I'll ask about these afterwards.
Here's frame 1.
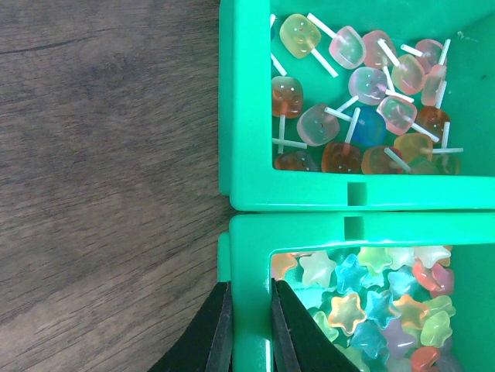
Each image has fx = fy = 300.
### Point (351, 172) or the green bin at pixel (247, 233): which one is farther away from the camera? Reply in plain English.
Point (351, 172) is the farther one.

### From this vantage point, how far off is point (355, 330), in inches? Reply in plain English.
Close to 6.3 inches.

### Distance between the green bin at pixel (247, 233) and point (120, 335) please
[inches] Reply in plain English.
About 3.9 inches, straight-line.

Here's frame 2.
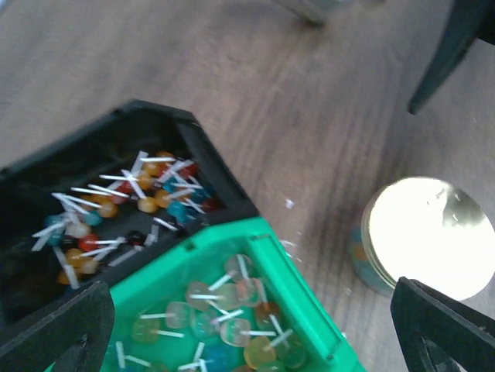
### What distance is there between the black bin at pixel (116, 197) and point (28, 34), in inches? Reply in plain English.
Roughly 10.6 inches in a straight line.

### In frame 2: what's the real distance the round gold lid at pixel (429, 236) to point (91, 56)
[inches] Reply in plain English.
Around 15.5 inches, point to point.

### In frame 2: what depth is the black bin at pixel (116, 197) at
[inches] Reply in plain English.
Roughly 10.8 inches from the viewpoint.

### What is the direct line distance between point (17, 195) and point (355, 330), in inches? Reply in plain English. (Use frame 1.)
Roughly 7.0 inches.

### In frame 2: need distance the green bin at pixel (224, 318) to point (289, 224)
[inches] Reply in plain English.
That's roughly 3.8 inches.

